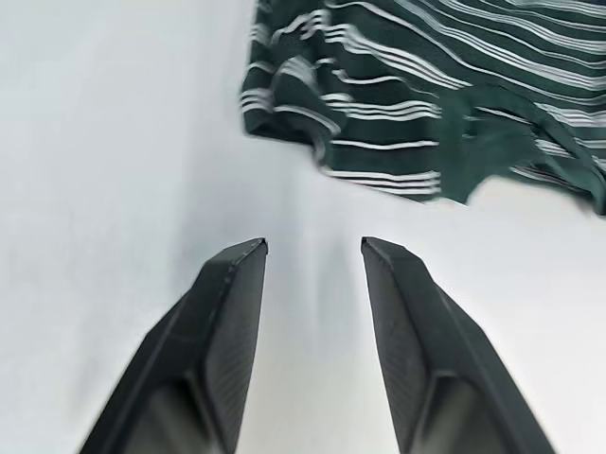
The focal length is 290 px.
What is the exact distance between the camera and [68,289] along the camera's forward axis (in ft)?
0.37

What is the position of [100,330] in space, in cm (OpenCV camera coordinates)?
(-8.0, 3.5, 11.2)

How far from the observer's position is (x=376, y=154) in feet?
0.51

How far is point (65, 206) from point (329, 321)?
12.2 centimetres

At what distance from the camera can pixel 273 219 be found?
0.445ft

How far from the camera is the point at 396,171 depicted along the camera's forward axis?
0.15 m

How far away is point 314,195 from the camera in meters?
0.14

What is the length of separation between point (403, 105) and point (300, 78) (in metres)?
0.06

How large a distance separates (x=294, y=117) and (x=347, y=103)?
3.4 centimetres

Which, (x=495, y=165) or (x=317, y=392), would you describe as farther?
(x=495, y=165)

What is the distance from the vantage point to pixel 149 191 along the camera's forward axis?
5.16 inches

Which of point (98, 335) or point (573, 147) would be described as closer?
point (98, 335)

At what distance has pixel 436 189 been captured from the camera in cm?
15.9

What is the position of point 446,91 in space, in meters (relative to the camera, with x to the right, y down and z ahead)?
(0.088, -0.095, 0.182)

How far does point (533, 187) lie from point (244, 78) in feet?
0.62

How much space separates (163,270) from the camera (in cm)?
12.3

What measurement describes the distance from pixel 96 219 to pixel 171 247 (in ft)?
0.11

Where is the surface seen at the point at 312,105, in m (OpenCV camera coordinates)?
(0.003, -0.071, 0.150)

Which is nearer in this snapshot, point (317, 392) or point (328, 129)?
point (317, 392)

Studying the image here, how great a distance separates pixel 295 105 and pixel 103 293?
12.2cm

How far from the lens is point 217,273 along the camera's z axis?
6.8 cm
